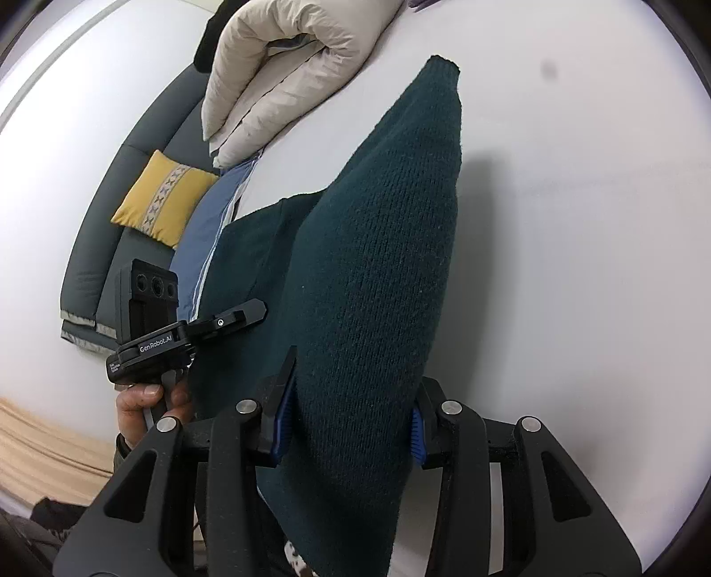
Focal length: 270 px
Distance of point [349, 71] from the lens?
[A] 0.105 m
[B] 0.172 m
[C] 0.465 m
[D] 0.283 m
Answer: [C] 0.465 m
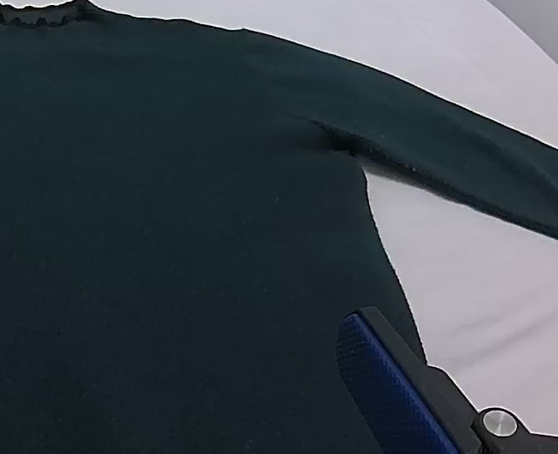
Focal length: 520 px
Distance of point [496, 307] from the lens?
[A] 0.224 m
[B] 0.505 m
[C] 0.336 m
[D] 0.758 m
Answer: [C] 0.336 m
